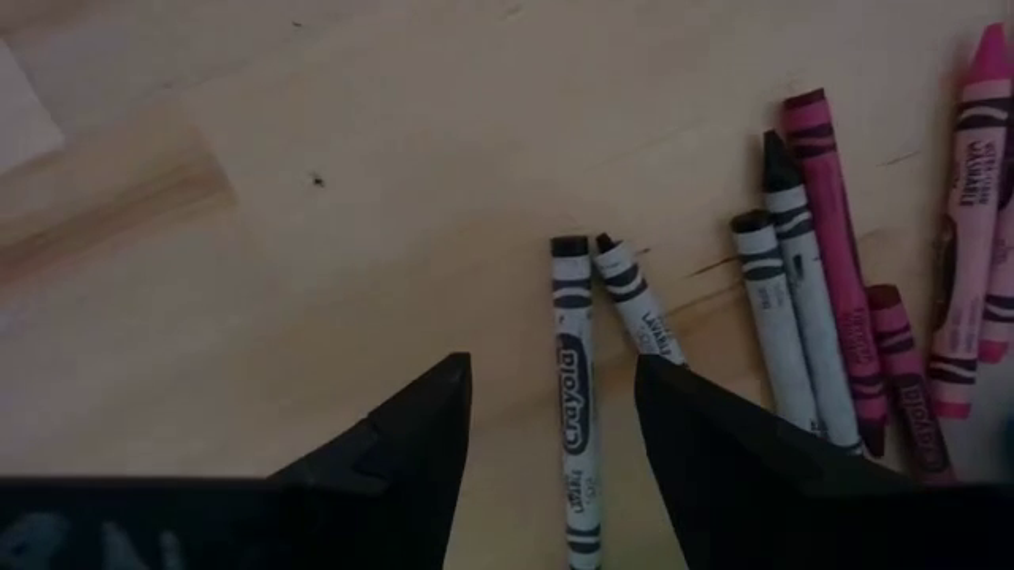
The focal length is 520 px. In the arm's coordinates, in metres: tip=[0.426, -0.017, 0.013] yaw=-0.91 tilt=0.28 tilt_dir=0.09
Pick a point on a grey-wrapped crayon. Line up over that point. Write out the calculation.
Grey-wrapped crayon: pixel (572, 395)
Spot straight below the gripper: (548, 368)
Error right in the picture ≈ 0.005 m
Error up in the picture ≈ -0.006 m
Picture right, in the arm's axes = (cos(yaw), sin(yaw)) = (cos(-0.91), sin(-0.91)) = (0.614, -0.790)
Picture up, in the arm's axes = (-sin(yaw), cos(yaw)) = (0.790, 0.614)
Move = error right · picture right + error up · picture up = 0.005 · (0.614, -0.790) + (-0.006) · (0.790, 0.614) = (-0.002, -0.008) m
Target = tip + move = (0.426, -0.017) + (-0.002, -0.008) = (0.424, -0.025) m
Distance to move = √((-0.002)² + (-0.008)²) = 0.008 m
Lined up before the move (within 0.02 m)? 0.008 < 0.02, so yes
